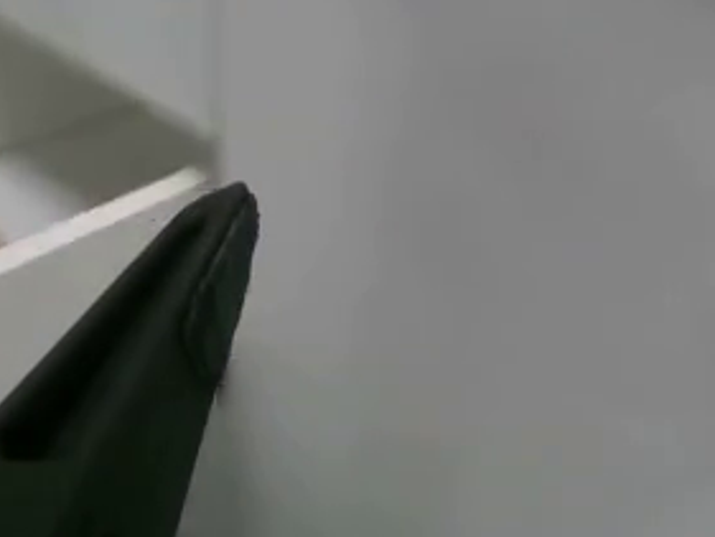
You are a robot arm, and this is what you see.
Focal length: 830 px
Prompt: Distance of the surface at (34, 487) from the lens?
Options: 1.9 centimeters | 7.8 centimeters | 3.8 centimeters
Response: 7.8 centimeters

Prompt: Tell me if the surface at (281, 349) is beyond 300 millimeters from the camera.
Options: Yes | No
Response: Yes

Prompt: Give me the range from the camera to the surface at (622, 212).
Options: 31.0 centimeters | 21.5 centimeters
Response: 31.0 centimeters

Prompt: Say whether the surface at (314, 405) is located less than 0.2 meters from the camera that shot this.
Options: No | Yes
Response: No

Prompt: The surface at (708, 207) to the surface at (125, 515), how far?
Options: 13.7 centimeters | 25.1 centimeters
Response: 25.1 centimeters

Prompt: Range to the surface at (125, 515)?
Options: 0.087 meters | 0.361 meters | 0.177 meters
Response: 0.087 meters

